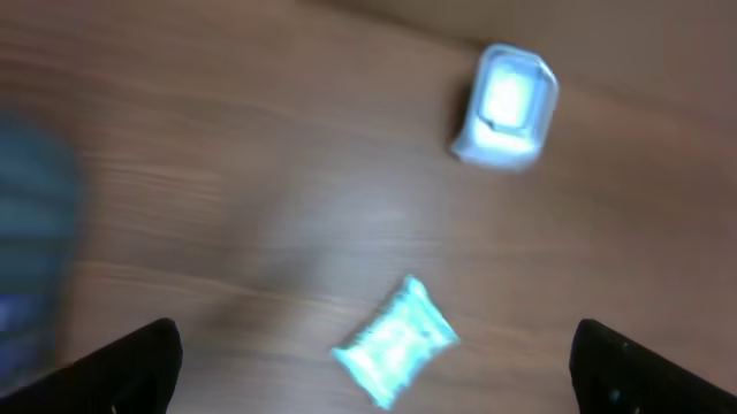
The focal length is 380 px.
Input: To push the scanner toward the gripper, which side of it should your hand go on, left or right, as seen from the camera?
Output: right
Input: Is a leftward sweep from the image centre the one that risks meeting the scanner?
Output: no
